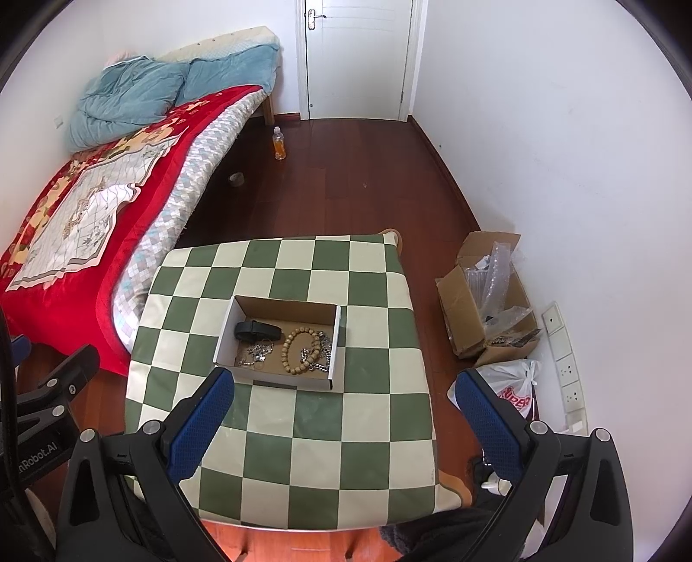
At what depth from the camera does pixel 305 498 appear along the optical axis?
322mm

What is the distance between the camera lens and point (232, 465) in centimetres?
34.2

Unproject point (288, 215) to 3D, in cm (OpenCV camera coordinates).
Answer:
(-28.6, -40.2, 130.5)

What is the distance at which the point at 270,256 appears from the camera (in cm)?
56.6

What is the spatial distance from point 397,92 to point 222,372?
98.43 inches

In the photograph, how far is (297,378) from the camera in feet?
1.209

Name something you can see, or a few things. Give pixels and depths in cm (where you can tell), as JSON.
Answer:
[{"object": "wooden bead bracelet", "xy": [302, 350]}, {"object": "black band", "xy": [257, 331]}, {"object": "cardboard box", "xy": [485, 303], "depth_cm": 90.8}, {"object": "checkered table", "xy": [281, 432], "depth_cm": 37.9}, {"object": "open tray", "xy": [277, 308], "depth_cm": 44.8}]

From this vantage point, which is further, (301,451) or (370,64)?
(370,64)

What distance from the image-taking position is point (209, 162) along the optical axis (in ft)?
2.790

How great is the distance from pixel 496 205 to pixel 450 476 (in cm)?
107.9

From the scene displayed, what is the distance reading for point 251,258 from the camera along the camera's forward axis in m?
0.563

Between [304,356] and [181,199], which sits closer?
[304,356]

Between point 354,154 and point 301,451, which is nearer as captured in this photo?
point 301,451

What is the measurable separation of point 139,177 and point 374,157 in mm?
1430

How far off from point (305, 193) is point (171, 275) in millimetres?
1026

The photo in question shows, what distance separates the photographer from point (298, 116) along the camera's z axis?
1.979 m

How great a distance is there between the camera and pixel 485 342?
0.741 metres

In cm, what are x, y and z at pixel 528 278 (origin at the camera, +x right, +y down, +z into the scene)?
(69.2, -5.7, 82.9)
